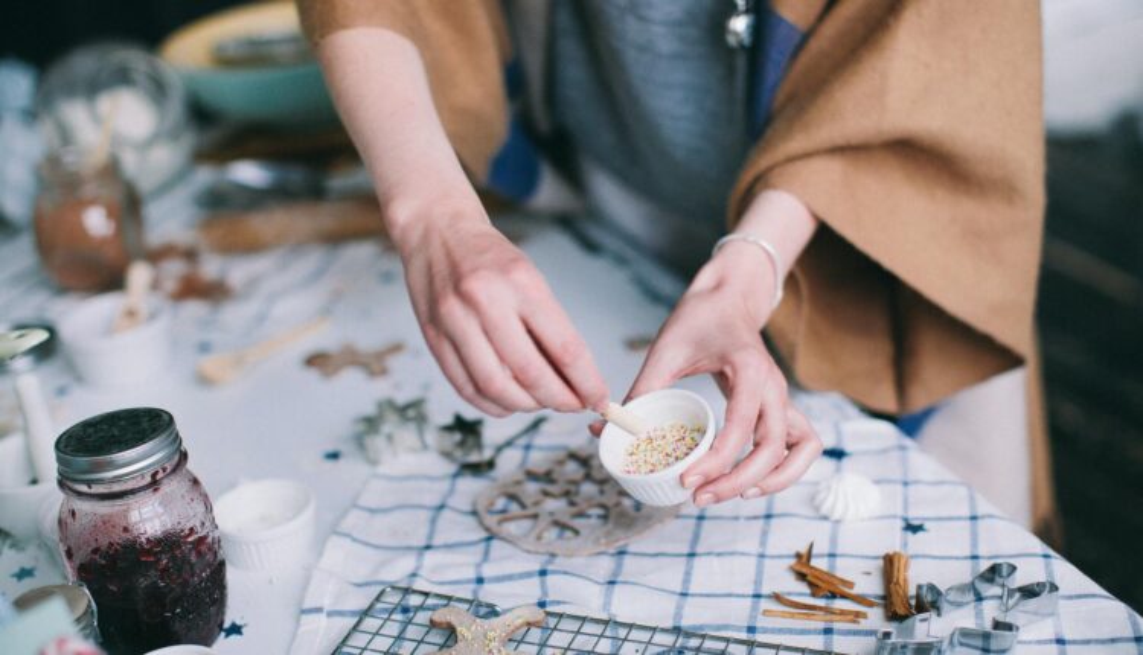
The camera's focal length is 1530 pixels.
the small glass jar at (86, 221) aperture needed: 0.1 meters.
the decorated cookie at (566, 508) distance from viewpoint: 1.1 meters.
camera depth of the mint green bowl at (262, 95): 1.6 meters.
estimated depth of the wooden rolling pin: 1.5 meters.
